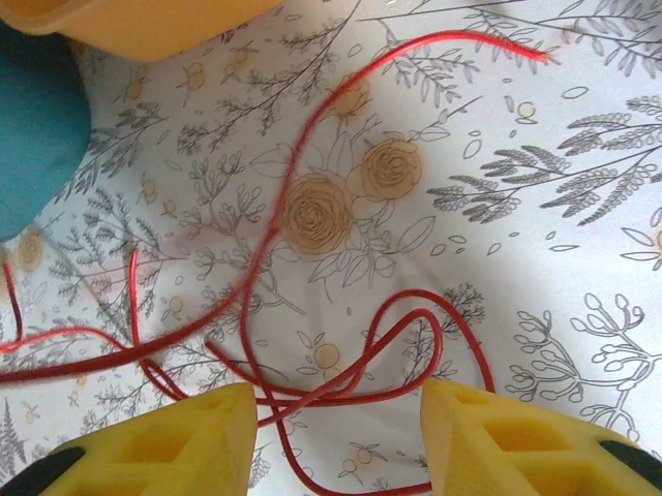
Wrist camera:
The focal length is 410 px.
Q: Not the pixel distance, the real one: how far is the floral-print tablecloth seen at (579, 311) from the surface at (455, 128)? Give it in inches.
A: 3.3 inches
Q: Not the pixel distance, the real one: how far is the surface at (323, 30) from the surface at (40, 427)? Give it in inches.
A: 12.2 inches
Q: Not the pixel distance, the real one: how far is the surface at (131, 273) from the surface at (76, 214)? Give it in inches.
A: 2.5 inches
Q: Not the pixel distance, the real one: how far is the surface at (237, 102) from the surface at (222, 367)? Give it in inches.
A: 5.4 inches
Q: How far off is the floral-print tablecloth seen at (579, 311) from whoever took this picture? Give it in inches.
A: 5.7 inches
Q: Where along the depth axis is the surface at (76, 214), counting from the camera? Give it in inches.
A: 10.2 inches
Q: What's the depth to the surface at (237, 102)? Give it in inches.
A: 8.1 inches
